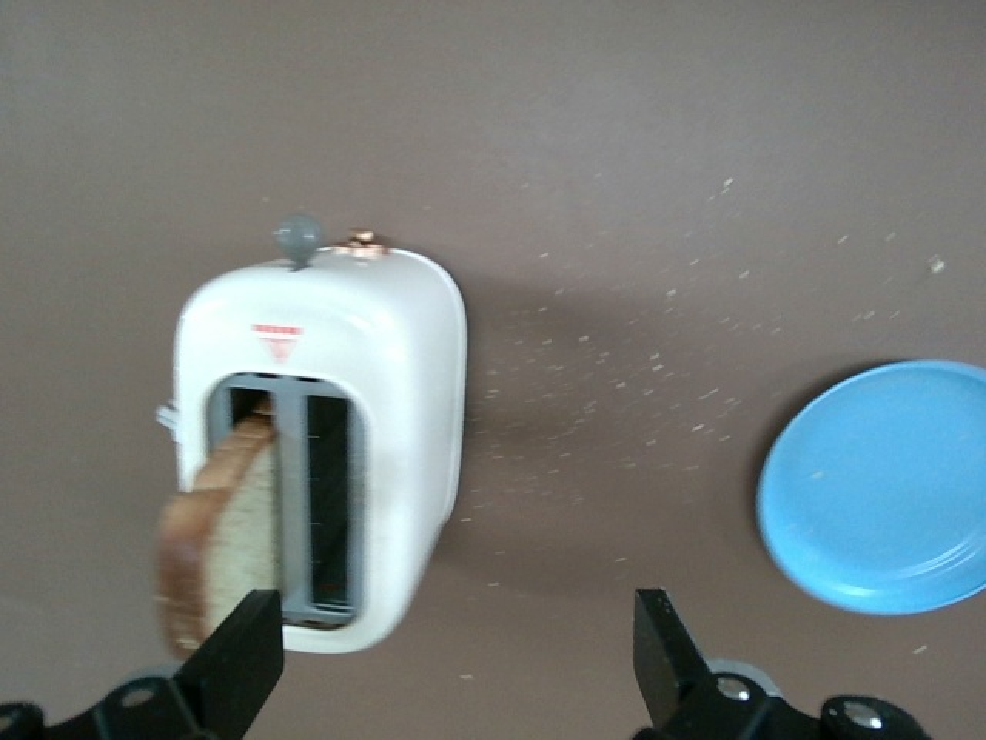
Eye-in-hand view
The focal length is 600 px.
Which way should the gripper drift, right or left, to bump into the toaster?
left
After a horizontal flip (left swapped with right), which half of the image would the toaster be in, left or right?
right
